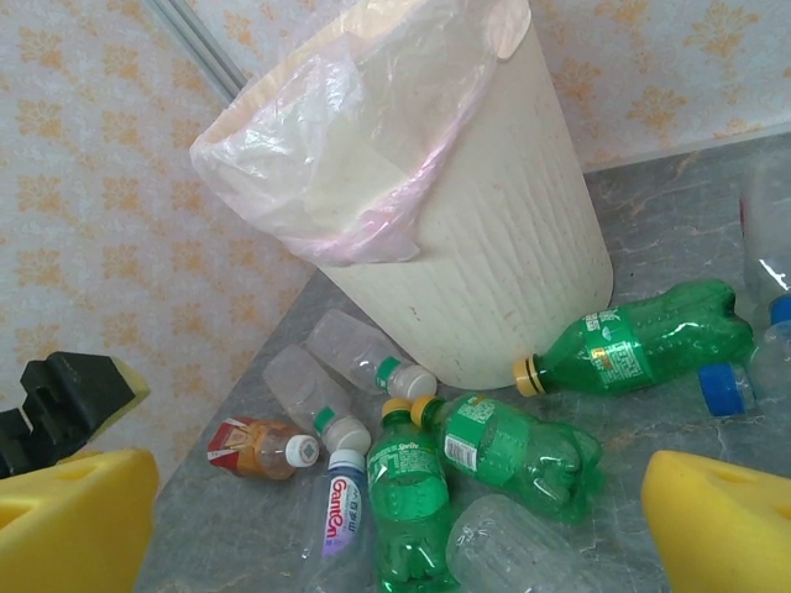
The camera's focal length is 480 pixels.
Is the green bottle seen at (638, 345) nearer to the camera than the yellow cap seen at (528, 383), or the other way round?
The green bottle sits closer.
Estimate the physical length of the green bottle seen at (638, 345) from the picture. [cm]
Looks like 15.5 cm.
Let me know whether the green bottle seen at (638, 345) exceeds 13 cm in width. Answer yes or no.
no
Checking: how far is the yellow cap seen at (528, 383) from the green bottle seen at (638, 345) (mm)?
Roughly 88 mm in a straight line.
